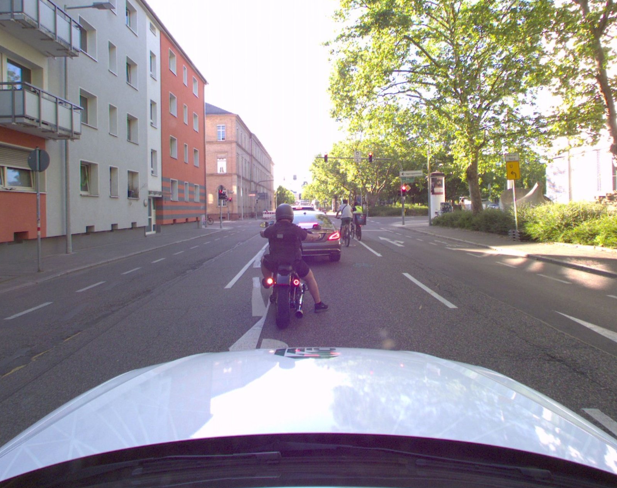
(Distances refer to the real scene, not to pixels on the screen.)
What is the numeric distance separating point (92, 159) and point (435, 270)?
13521 millimetres

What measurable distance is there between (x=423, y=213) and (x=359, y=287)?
47147mm

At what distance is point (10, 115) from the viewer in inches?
374

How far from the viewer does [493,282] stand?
25.1 ft

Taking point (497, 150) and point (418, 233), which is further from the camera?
point (497, 150)

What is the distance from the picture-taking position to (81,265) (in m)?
10.8

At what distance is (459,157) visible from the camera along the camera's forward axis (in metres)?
20.2

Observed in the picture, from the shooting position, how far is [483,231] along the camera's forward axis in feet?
62.5

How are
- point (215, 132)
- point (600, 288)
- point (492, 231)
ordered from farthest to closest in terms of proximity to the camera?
point (215, 132)
point (492, 231)
point (600, 288)

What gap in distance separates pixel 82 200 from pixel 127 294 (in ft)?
29.6

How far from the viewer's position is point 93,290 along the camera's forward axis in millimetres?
7552

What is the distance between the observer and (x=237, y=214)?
1898 inches

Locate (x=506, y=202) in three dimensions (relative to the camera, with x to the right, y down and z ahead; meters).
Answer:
(9.36, -1.98, 17.83)

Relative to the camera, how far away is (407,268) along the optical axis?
9.25 metres

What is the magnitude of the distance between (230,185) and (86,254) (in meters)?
35.8

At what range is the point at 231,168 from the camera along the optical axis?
4769cm

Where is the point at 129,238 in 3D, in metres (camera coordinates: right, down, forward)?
(-8.80, -0.31, 18.23)

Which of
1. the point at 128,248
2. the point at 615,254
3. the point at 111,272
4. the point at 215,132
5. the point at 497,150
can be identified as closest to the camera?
the point at 111,272

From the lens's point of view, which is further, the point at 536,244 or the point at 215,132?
the point at 215,132

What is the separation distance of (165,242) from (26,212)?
260 inches

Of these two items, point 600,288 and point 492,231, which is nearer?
point 600,288

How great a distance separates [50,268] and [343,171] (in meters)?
53.0

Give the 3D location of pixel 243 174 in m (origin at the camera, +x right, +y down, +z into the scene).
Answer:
(-9.49, -9.92, 53.23)
